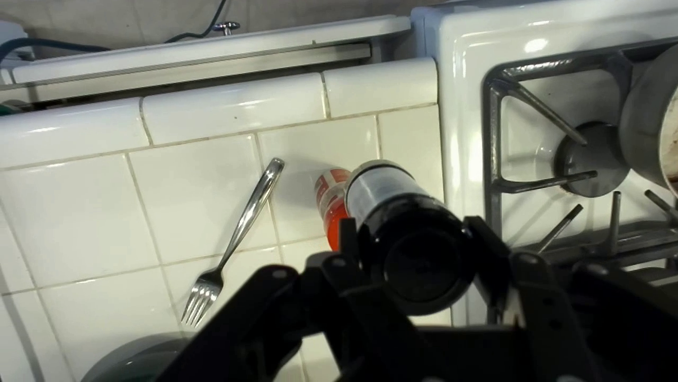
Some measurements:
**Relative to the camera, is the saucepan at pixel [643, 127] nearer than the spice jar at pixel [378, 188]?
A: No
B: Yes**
A

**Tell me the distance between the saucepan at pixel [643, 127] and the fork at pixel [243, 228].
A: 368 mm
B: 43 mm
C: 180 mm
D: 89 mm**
A

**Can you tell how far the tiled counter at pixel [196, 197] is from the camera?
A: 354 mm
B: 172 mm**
A

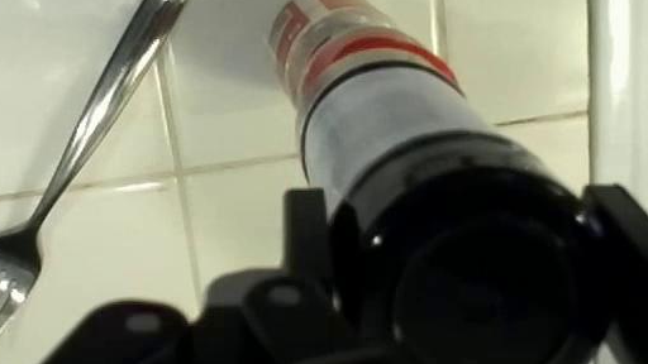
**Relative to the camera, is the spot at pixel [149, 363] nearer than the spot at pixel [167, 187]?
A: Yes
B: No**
A

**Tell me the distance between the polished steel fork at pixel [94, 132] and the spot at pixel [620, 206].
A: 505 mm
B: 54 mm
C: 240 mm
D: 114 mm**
C

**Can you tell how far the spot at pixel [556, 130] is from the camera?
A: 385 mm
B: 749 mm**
A

